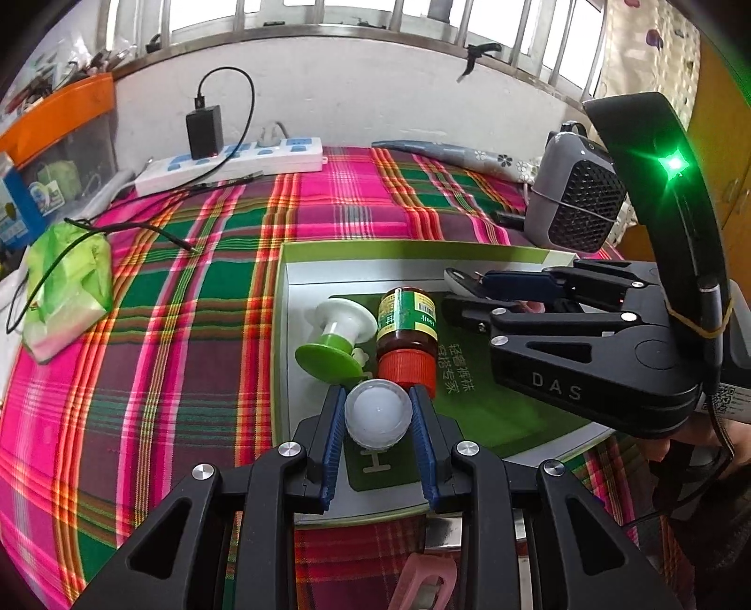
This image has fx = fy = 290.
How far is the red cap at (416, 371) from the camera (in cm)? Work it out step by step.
Physical size ~ 2.7 cm
Edges: (380, 360), (436, 377)
Size in the image = sqrt((436 - 380)**2 + (377 - 360)**2) = 59 px
Depth = focal length * physical size / size in the image = 290 * 2.7 / 59 = 13.3 cm
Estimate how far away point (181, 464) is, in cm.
10.5
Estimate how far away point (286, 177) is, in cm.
29.5
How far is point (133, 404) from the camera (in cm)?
11.7
